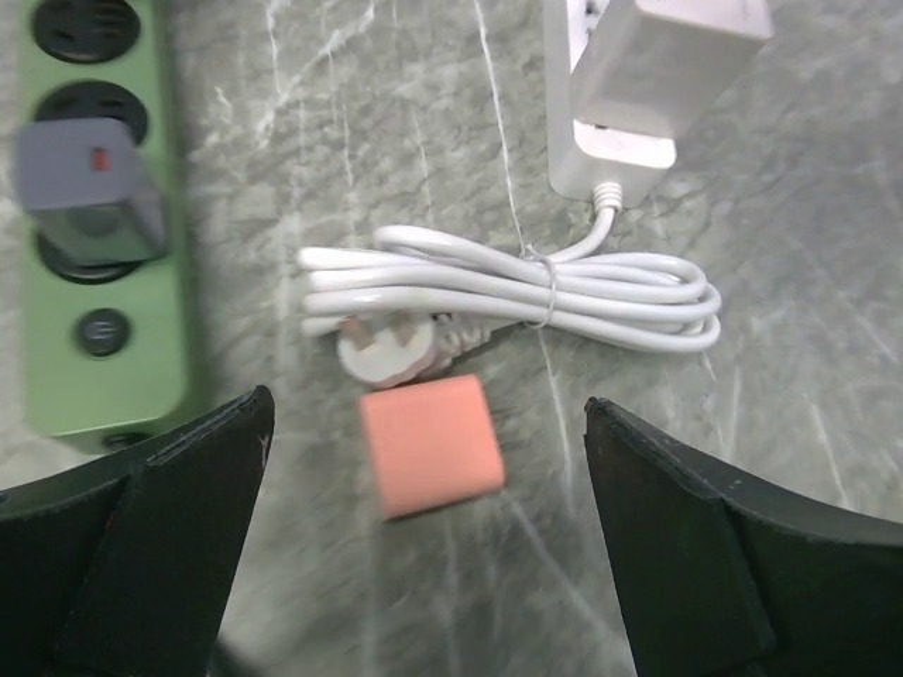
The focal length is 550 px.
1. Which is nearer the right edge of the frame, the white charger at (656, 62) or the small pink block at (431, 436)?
the white charger
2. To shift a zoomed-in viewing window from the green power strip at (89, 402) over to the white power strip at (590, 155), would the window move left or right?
right
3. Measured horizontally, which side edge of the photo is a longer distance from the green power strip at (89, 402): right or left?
right
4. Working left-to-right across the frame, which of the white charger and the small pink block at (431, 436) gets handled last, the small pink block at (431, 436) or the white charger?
the white charger
